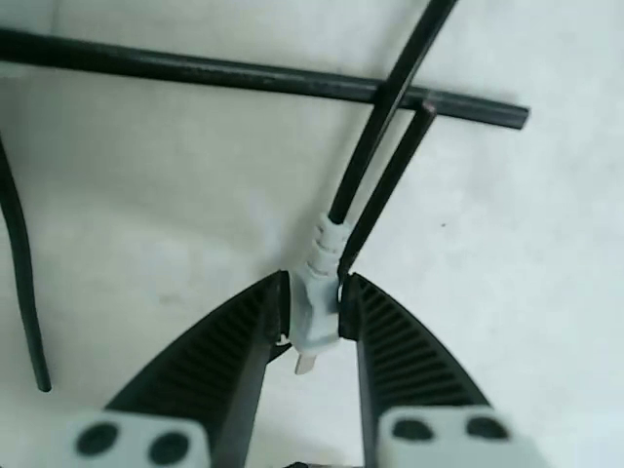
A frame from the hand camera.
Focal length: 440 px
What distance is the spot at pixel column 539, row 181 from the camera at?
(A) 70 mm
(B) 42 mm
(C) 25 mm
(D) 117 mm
D
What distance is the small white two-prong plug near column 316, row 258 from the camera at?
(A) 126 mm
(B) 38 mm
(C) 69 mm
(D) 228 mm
A
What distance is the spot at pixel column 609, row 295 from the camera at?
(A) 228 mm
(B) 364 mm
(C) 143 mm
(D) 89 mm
C
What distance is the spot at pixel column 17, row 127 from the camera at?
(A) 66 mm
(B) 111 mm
B
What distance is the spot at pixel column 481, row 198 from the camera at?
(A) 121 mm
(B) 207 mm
A
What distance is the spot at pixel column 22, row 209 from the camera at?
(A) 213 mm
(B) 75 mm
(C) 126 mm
C
